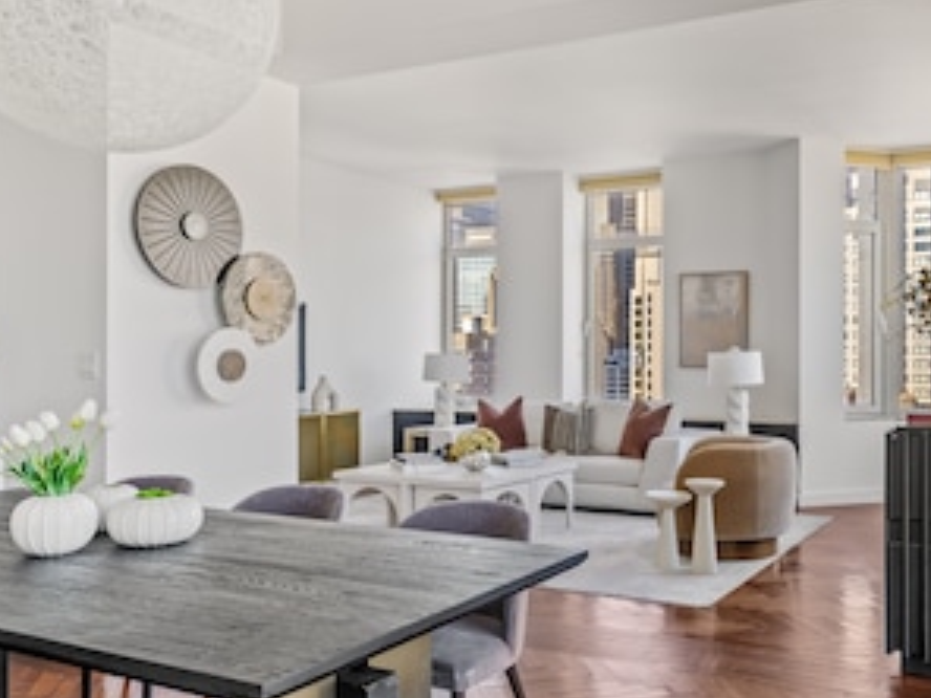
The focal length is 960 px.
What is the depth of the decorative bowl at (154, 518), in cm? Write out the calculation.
Edges: (103, 523), (205, 520)
True size ≈ 26.4 cm
Size in the image = √((205 - 103)² + (523 - 520)²) = 102 px
Depth = focal length × true size / size in the image = 960 × 26.4 / 102 = 248.5 cm
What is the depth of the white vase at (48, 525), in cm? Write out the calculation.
Edges: (8, 525), (99, 525)
True size ≈ 22.5 cm
Size in the image = 99 - 8 = 91 px
Depth = focal length × true size / size in the image = 960 × 22.5 / 91 = 237.4 cm
